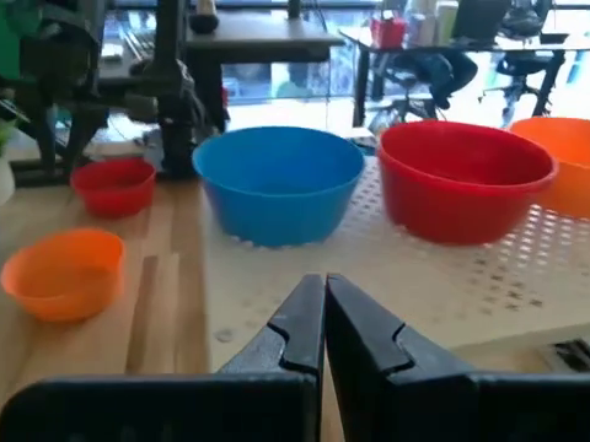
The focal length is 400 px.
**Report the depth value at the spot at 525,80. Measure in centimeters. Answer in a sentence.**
Measured from the camera, the spot at 525,80 is 339.0 centimeters away.

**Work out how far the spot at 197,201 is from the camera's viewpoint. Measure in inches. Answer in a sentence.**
The spot at 197,201 has a depth from the camera of 23.9 inches.

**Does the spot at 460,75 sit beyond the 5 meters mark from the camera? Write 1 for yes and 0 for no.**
0

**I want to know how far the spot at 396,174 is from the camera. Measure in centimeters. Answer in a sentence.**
The spot at 396,174 appears at a camera distance of 25.6 centimeters.

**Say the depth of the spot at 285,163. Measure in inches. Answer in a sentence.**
The estimated depth of the spot at 285,163 from the camera is 12.7 inches.

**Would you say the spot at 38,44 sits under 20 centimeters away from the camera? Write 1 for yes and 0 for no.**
0

